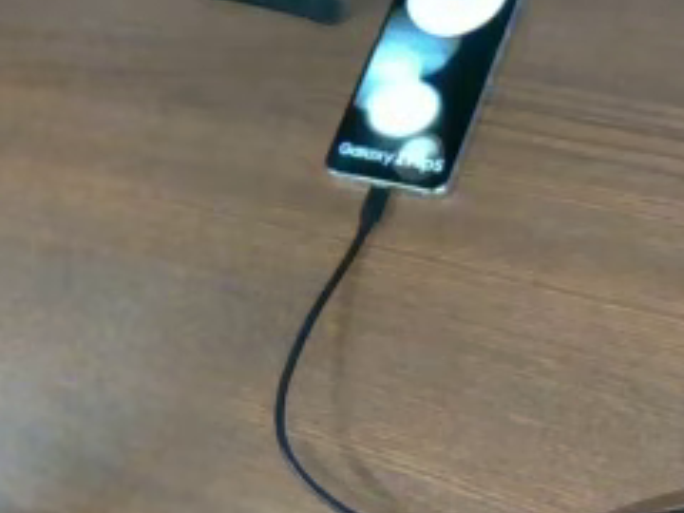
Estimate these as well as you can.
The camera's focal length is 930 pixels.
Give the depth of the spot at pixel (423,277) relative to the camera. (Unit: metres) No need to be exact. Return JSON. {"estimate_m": 0.46}
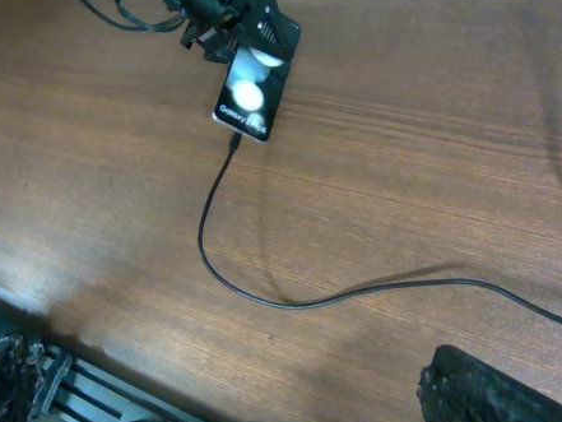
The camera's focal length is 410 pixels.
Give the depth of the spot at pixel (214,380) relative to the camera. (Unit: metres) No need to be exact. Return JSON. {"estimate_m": 0.40}
